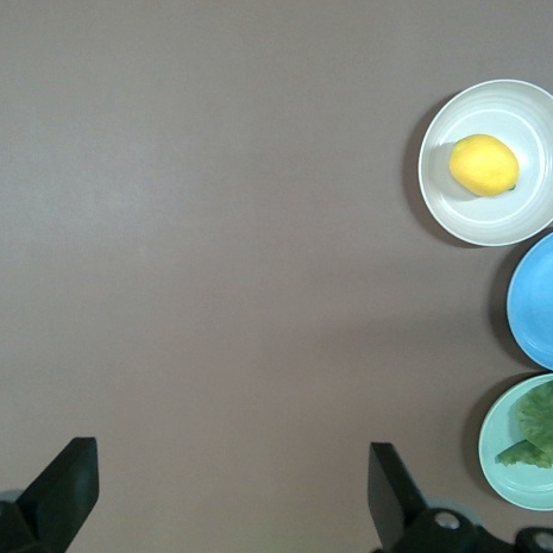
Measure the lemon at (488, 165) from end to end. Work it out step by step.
Actual span ≈ 7.2 cm
Endpoints: (450, 165), (517, 165)
Apparent span = 517 - 450 = 67 px
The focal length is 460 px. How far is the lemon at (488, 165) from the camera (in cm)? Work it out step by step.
Depth = focal length * actual span / apparent span = 460 * 7.2 / 67 = 49.4 cm
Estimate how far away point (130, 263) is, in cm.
59.4
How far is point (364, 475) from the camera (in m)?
0.64
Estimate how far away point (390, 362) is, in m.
0.62
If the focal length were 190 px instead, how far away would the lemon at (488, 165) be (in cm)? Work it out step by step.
Depth = focal length * actual span / apparent span = 190 * 7.2 / 67 = 20.4 cm
